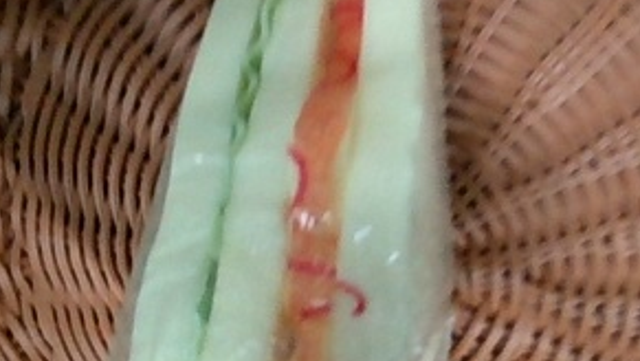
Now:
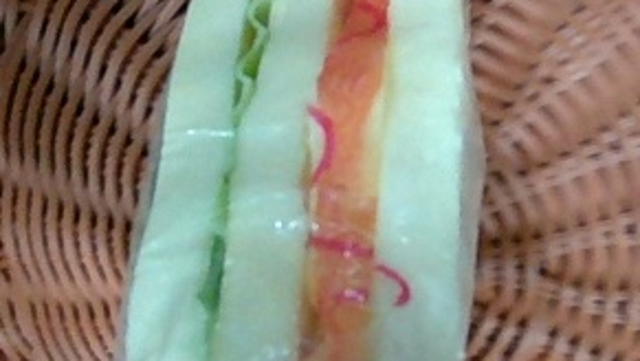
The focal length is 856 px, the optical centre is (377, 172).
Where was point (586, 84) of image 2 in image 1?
[566, 108]
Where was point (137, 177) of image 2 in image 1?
[153, 191]
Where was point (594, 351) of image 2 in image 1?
[575, 350]
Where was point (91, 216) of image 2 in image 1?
[110, 227]
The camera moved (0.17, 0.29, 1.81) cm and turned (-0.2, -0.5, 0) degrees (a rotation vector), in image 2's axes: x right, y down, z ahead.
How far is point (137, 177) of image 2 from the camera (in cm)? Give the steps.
In image 1: (153, 191)
Lens distortion: small
Corrected for the turn = (153, 191) rotated by (0.2, 0.5, 0) degrees = (161, 188)
Parallax in x = 161 - 137 = 24 px
Pixels from centre = 161 - 377 = -216 px
Depth = (focal length * move right - pixels from centre * move ahead) / parallax = (856 * 0.17 - (-216) * 1.81) / 24 = (145.52 - (-390.96)) / 24 = 536.48 / 24 = 22.4 cm
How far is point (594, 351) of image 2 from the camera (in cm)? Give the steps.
In image 1: (575, 350)
Lens distortion: small
Corrected for the turn = (575, 350) rotated by (0.2, 0.5, 0) degrees = (583, 347)
Parallax in x = 583 - 594 = -11 px
Pixels from centre = 583 - 377 = 206 px
Depth = (focal length * move right - pixels from centre * move ahead) / parallax = (856 * 0.17 - 206 * 1.81) / (-11) = (145.52 - 372.86) / (-11) = -227.34 / (-11) = 20.7 cm
